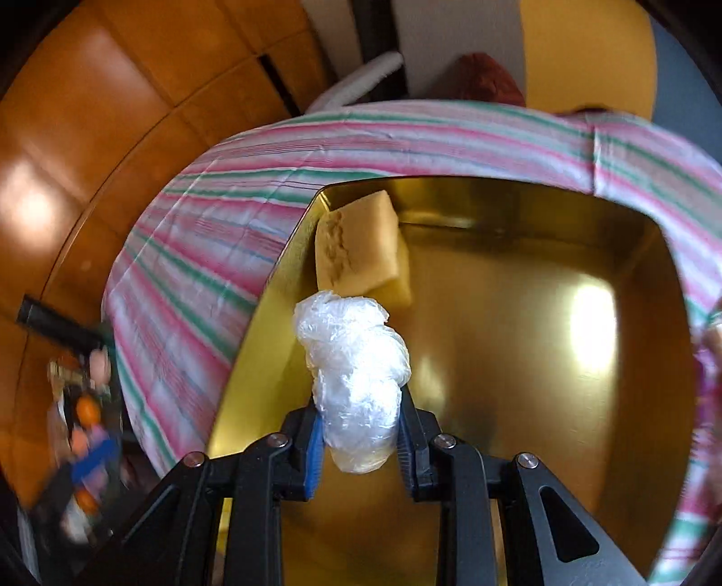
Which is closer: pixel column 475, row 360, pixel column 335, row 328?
That would be pixel column 335, row 328.
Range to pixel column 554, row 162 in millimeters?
I'd say 203 mm.
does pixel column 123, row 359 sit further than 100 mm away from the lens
Yes
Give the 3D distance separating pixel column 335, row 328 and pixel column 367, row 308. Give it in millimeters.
About 16 mm.
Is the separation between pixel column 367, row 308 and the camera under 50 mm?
No
